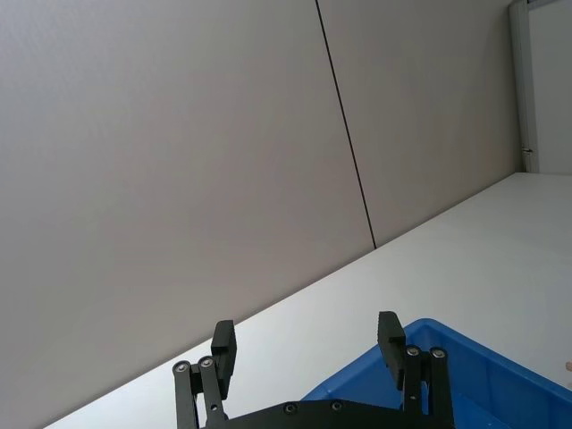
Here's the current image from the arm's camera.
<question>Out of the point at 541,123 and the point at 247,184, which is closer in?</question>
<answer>point at 247,184</answer>
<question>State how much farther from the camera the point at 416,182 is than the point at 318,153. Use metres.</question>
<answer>0.104</answer>
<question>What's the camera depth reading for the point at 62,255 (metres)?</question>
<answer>0.426</answer>
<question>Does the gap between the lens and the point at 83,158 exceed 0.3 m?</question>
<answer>yes</answer>
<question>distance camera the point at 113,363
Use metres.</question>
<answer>0.466</answer>
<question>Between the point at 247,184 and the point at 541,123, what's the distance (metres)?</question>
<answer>0.616</answer>
